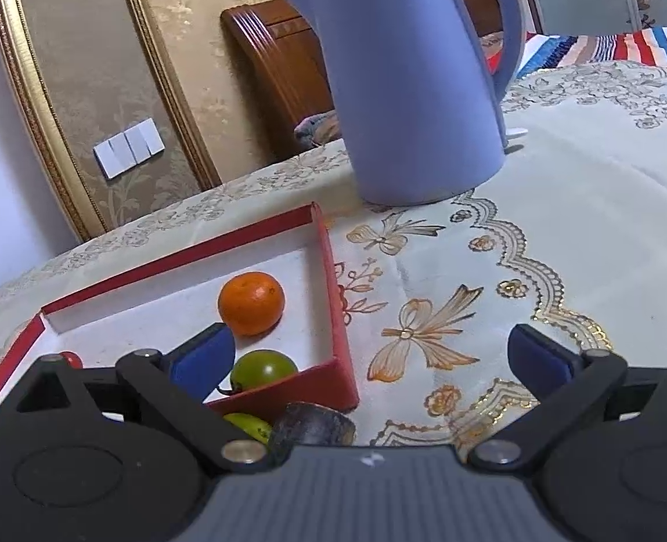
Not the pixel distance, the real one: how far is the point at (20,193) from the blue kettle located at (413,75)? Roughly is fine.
Around 102 centimetres.
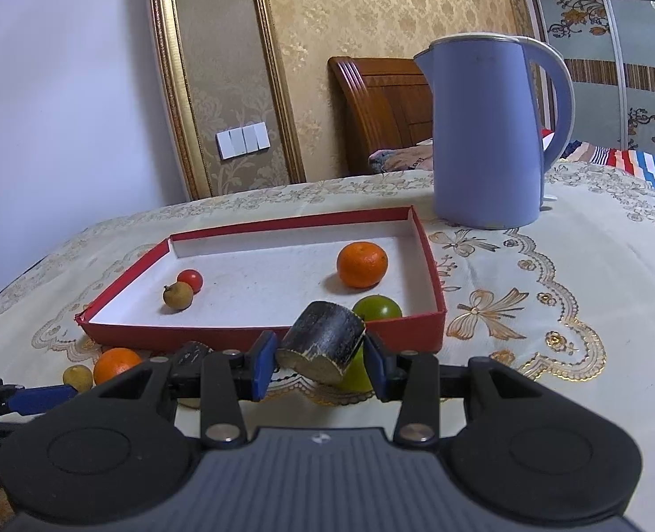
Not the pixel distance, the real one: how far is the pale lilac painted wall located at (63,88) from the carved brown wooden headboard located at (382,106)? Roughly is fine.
Around 120 centimetres.
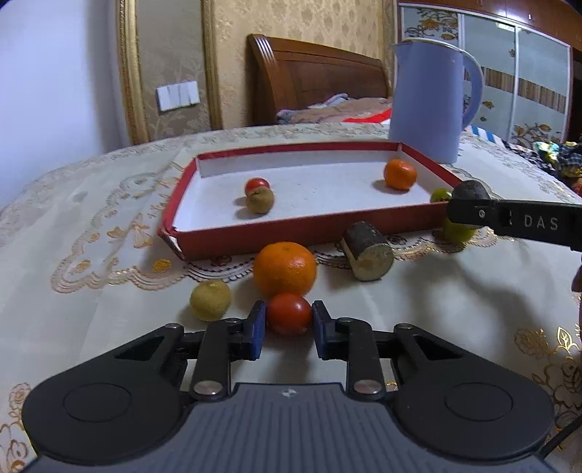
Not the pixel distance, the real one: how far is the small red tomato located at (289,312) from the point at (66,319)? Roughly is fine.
Around 19 centimetres.
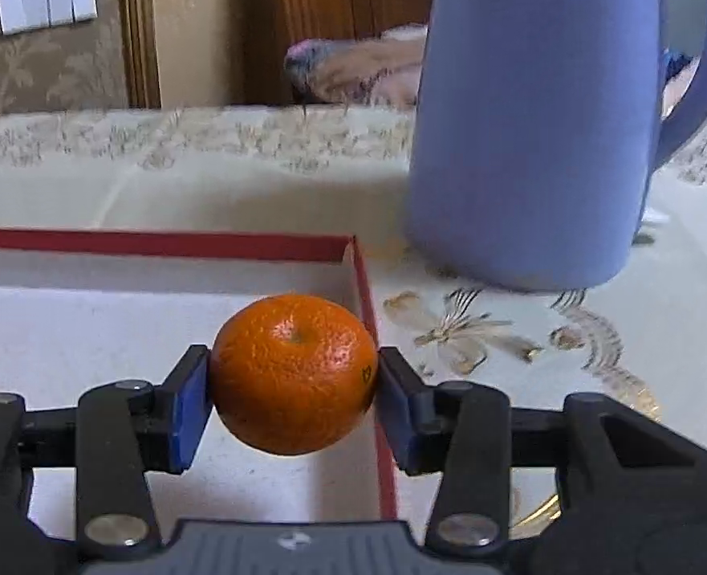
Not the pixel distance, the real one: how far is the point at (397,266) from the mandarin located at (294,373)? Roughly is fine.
Around 22 centimetres.
